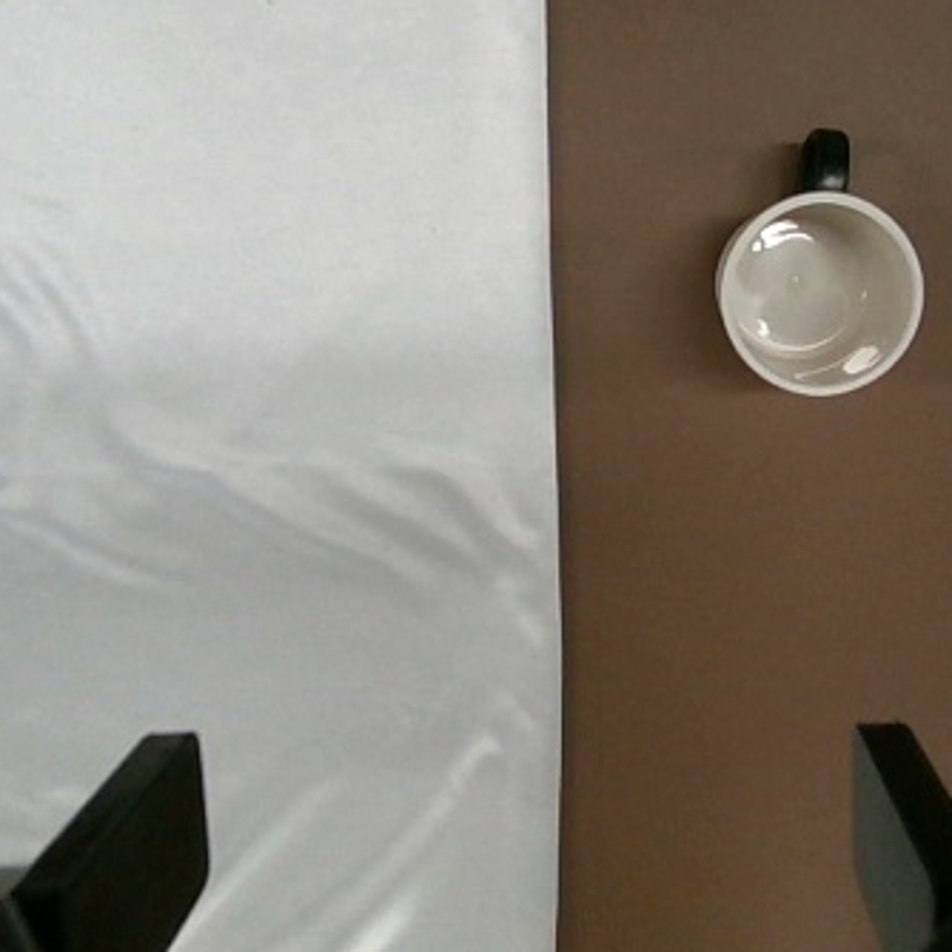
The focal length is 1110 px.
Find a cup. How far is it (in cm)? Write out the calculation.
Pixel: (816, 275)
Edges: (725, 327), (896, 224)
Apparent span = √((896 - 725)² + (327 - 224)²) = 200 px
True span ≈ 10.4 cm
Depth = focal length · true span / apparent span = 1110 · 10.4 / 200 = 57.7 cm
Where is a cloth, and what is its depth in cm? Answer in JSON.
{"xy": [121, 354], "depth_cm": 61.7}
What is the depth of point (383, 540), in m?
0.627
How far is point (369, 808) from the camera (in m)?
0.645
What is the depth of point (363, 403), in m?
0.618
